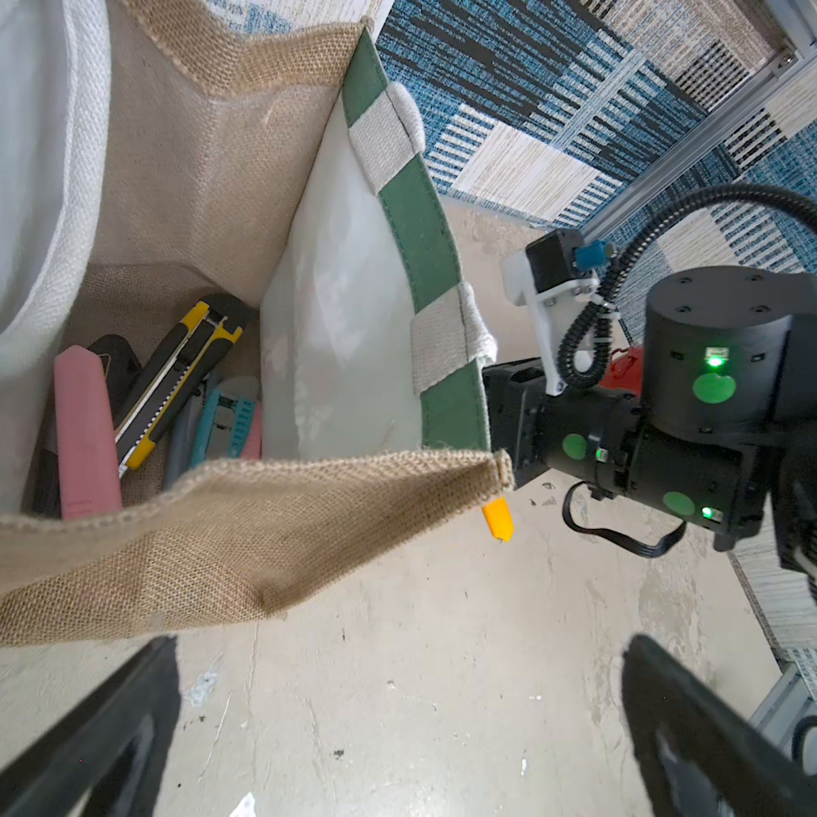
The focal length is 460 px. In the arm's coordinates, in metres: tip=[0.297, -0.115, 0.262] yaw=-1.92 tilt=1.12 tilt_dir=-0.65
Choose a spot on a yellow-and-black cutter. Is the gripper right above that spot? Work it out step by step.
Yellow-and-black cutter: at (201, 338)
Where the gripper would land: (188, 688)
Gap right in the image ≈ -0.046 m, after correcting for the viewing angle (in raw pixels, the point is right of the landing spot)
Gap up in the image ≈ 0.208 m
Image right, in the arm's axes = (cos(yaw), sin(yaw)) = (cos(-1.92), sin(-1.92)) = (-0.342, -0.940)
Image up, in the arm's axes = (-sin(yaw), cos(yaw)) = (0.940, -0.342)
Move = gap right · image right + gap up · image up = -0.046 · (-0.342, -0.940) + 0.208 · (0.940, -0.342) = (0.211, -0.028) m
Goal = tip + move = (0.297, -0.115) + (0.211, -0.028) = (0.508, -0.143) m
Distance to move = √(0.211² + (-0.028)²) = 0.213 m
Lined up (within 0.02 m)? 0.213 ≥ 0.02, so no
